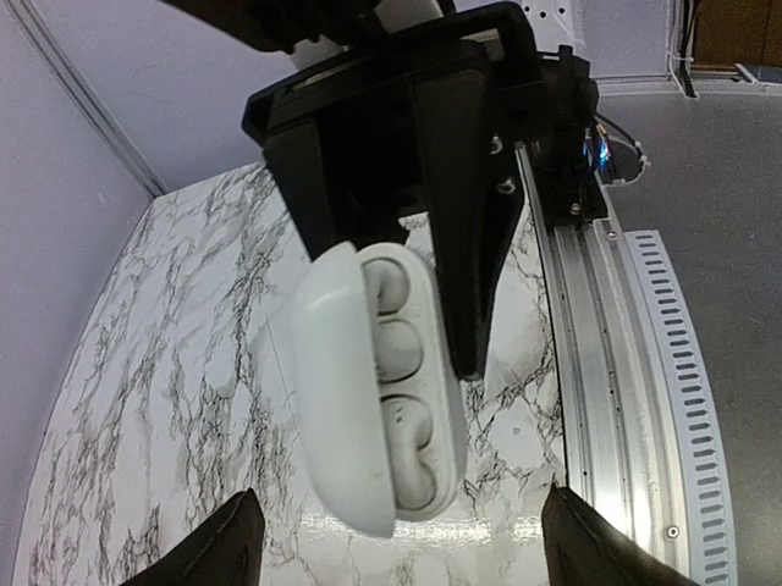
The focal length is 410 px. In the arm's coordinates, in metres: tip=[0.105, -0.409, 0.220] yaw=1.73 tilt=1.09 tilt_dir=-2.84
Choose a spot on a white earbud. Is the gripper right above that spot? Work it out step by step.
White earbud: at (406, 415)
Spot straight below the gripper: (402, 516)
Error right in the image ≈ 0.007 m
Error up in the image ≈ 0.019 m
Image right, in the arm's axes = (cos(yaw), sin(yaw)) = (cos(1.73), sin(1.73)) = (-0.159, 0.987)
Image up, in the arm's axes = (-sin(yaw), cos(yaw)) = (-0.987, -0.159)
Move = error right × image right + error up × image up = 0.007 × (-0.159, 0.987) + 0.019 × (-0.987, -0.159) = (-0.020, 0.004) m
Target = tip + move = (0.105, -0.409) + (-0.020, 0.004) = (0.085, -0.405) m
Length of the move = √((-0.020)² + 0.004²) = 0.02040 m
Lined up (within 0.02 m)? 0.02040 ≥ 0.02, so no
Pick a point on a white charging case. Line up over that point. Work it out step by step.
White charging case: at (340, 396)
Spot straight below the gripper: (402, 516)
Error right in the image ≈ -0.005 m
Error up in the image ≈ 0.022 m
Image right, in the arm's axes = (cos(yaw), sin(yaw)) = (cos(1.73), sin(1.73)) = (-0.159, 0.987)
Image up, in the arm's axes = (-sin(yaw), cos(yaw)) = (-0.987, -0.159)
Move = error right × image right + error up × image up = -0.005 × (-0.159, 0.987) + 0.022 × (-0.987, -0.159) = (-0.021, -0.008) m
Target = tip + move = (0.105, -0.409) + (-0.021, -0.008) = (0.084, -0.417) m
Length of the move = √((-0.021)² + (-0.008)²) = 0.022 m
Lined up before moving (within 0.02 m)? 0.022 ≥ 0.02, so no
